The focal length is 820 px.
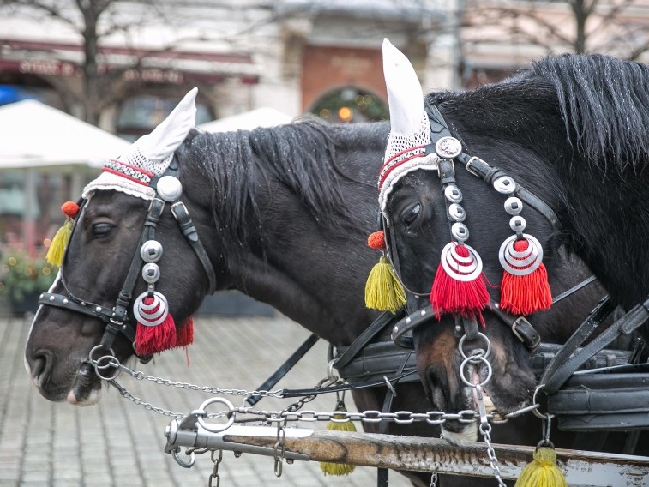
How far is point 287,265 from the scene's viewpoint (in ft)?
9.76

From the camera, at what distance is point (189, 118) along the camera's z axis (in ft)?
9.94

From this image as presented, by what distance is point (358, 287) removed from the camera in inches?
114

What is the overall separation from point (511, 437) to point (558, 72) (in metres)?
1.18

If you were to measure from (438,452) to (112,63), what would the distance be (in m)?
11.7

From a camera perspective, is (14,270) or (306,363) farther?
(14,270)

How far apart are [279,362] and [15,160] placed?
3.81m

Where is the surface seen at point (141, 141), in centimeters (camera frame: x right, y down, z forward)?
(-66, -37, 298)

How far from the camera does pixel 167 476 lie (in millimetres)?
5017

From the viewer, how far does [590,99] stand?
2.00 m

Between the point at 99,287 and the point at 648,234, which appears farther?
the point at 99,287

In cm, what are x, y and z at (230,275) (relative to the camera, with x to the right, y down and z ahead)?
(-34, 12, 301)

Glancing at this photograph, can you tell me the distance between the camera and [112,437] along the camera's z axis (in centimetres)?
585

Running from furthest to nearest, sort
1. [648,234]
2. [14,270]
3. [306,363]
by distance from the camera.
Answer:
[14,270]
[306,363]
[648,234]

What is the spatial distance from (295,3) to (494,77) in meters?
3.97

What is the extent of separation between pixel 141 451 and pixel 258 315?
247 inches

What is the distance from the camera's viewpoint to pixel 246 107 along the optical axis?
1425 centimetres

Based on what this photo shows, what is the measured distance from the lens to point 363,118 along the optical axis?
574 inches

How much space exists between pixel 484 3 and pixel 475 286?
1302 cm

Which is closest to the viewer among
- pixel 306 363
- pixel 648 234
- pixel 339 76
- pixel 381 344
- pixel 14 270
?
pixel 648 234

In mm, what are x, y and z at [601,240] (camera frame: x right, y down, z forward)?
(682, -7, 2023)

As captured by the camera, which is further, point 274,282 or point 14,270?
point 14,270

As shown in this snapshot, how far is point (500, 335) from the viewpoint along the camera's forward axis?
201 centimetres
